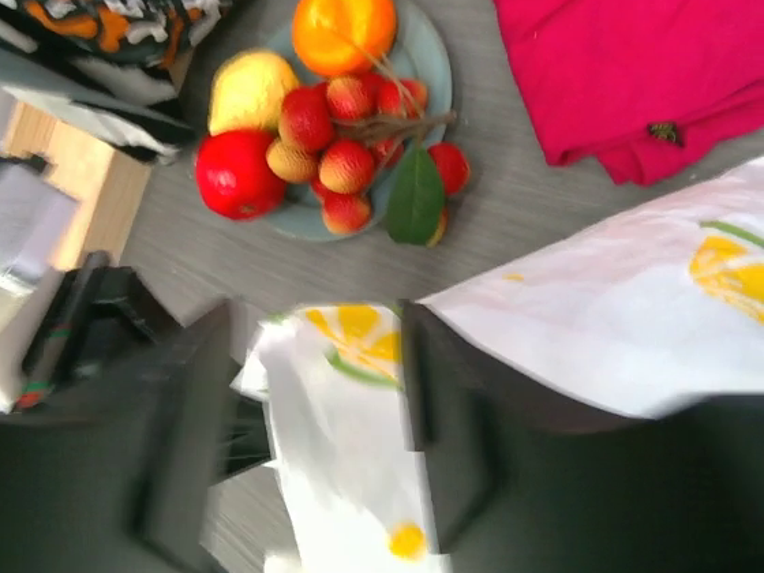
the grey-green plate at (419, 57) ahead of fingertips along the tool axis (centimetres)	30.1
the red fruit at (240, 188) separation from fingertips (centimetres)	28.4
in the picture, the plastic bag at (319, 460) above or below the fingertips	below
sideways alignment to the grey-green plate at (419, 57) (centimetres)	7.2 right
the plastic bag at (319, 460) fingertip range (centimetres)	5.2
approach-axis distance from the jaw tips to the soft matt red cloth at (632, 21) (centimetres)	24.5
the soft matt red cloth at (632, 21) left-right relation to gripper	right
